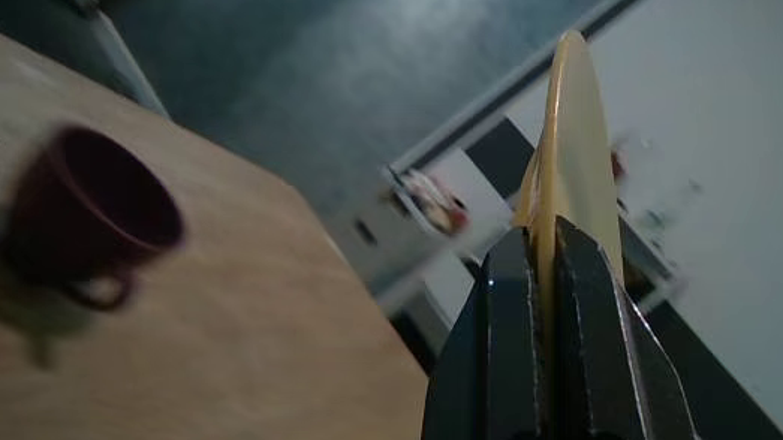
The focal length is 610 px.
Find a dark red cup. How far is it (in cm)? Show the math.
Location: (86, 216)
Edge pixels: (32, 279), (141, 163)
Size in pixels = √((141 - 32)² + (279 - 163)²) = 159 px
Physical size ≈ 8.9 cm
Distance from the camera = focal length · physical size / size in pixels = 610 · 8.9 / 159 = 34.1 cm
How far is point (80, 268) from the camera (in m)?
0.332
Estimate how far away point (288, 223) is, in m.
0.852
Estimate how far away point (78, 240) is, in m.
0.321
